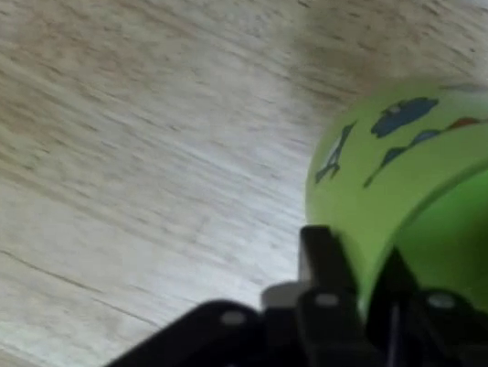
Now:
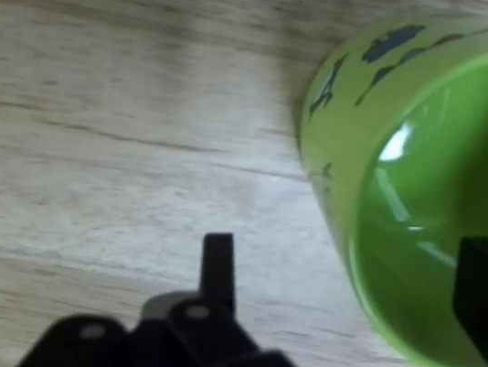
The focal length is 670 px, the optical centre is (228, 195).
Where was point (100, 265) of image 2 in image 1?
[0, 344]
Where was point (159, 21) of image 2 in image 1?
[73, 199]
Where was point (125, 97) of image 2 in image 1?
[40, 241]
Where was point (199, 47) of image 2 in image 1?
[98, 222]
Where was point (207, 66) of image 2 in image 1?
[101, 236]
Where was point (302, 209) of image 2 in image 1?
hidden
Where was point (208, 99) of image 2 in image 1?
[98, 257]
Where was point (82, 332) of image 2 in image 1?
on the gripper
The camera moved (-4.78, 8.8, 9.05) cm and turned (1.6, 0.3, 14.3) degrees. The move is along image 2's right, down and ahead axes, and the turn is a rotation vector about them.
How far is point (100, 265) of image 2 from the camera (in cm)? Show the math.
Match in image 1: (0, 344)
Lens distortion: small
Corrected for the turn = (0, 344) rotated by (-1.6, -0.3, -14.3) degrees = (41, 417)
Parallax in y = 417 − 265 = 152 px
Pixels from centre = 417 − 195 = 222 px
Depth = (focal length × move down − pixels from centre × move ahead) / parallax = (670 × 8.8 − 222 × 9.05) / 152 = (5896 − 2009.1) / 152 = 3886.9 / 152 = 25.6 cm
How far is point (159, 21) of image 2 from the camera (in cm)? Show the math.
Match in image 1: (73, 199)
Lens distortion: small
Corrected for the turn = (73, 199) rotated by (-1.6, -0.3, -14.3) degrees = (77, 256)
Parallax in y = 256 − 21 = 235 px
Pixels from centre = 256 − 195 = 61 px
Depth = (focal length × move down − pixels from centre × move ahead) / parallax = (670 × 8.8 − 61 × 9.05) / 235 = (5896 − 552.05) / 235 = 5343.95 / 235 = 22.7 cm
